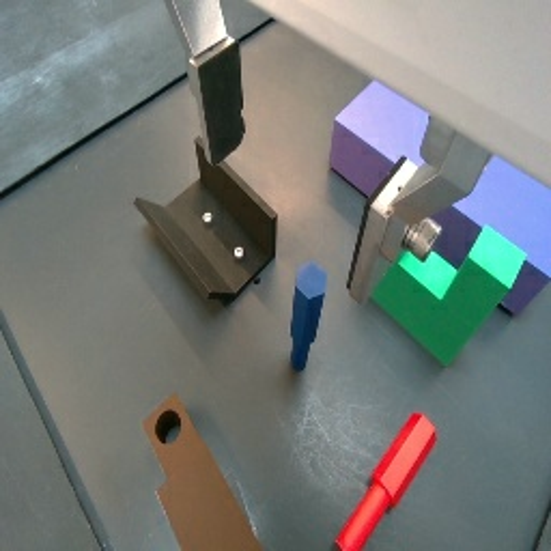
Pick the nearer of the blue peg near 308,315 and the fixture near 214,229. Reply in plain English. The blue peg, by the look of it.
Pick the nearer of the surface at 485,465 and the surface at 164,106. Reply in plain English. The surface at 485,465, by the look of it.
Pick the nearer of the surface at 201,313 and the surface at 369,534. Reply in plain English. The surface at 369,534, by the look of it.
